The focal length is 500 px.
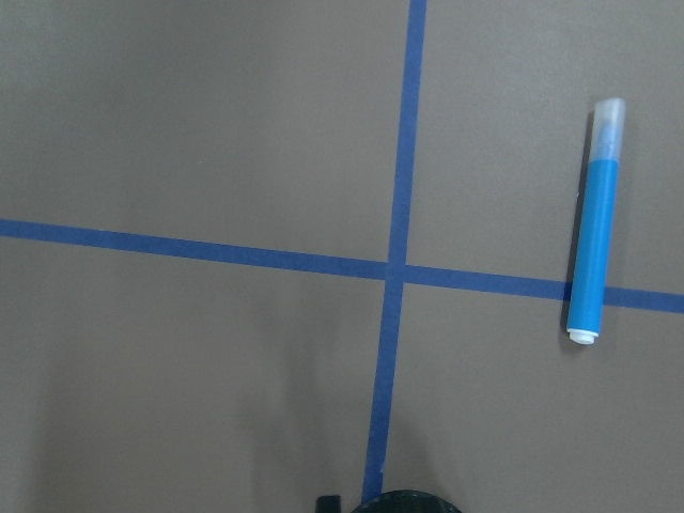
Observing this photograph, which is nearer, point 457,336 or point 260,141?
point 457,336

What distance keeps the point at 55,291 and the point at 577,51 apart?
0.33 meters

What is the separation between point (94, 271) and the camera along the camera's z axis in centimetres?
28.4

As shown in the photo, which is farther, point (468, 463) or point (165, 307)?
point (165, 307)

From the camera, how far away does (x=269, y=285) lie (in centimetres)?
27.7

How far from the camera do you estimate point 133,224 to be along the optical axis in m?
0.29

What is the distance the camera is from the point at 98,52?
0.30 meters

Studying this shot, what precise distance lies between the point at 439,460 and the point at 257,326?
12.0 centimetres

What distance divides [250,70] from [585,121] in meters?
0.20

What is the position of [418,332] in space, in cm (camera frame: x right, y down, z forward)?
(4.1, 4.0, 26.9)

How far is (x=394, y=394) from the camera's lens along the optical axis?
26.4cm

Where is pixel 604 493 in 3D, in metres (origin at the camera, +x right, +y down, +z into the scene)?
(0.133, 0.120, 0.251)

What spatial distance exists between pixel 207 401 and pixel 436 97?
214 mm

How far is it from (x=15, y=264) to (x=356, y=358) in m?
0.20

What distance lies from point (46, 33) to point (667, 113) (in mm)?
375

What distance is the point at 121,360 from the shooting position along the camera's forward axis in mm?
276

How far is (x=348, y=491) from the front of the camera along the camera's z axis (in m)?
0.26

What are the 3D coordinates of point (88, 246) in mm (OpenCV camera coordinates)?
(-147, -7, 287)

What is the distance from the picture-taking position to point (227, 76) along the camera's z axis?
0.976ft

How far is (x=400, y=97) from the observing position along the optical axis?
0.29 m
